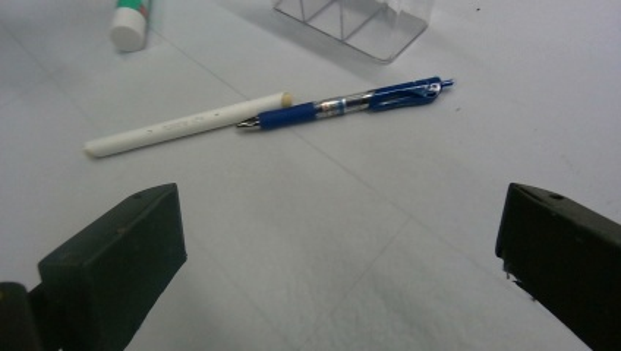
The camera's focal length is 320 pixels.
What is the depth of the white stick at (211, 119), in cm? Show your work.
Actual size ≈ 14.8 cm
Edges: (83, 152), (291, 100)
Apparent size = √((291 - 83)² + (152 - 100)²) = 214 px
Distance = focal length × actual size / apparent size = 320 × 14.8 / 214 = 22.1 cm
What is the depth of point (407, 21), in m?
0.252
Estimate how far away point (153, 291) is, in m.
0.075
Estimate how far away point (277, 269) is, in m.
0.171
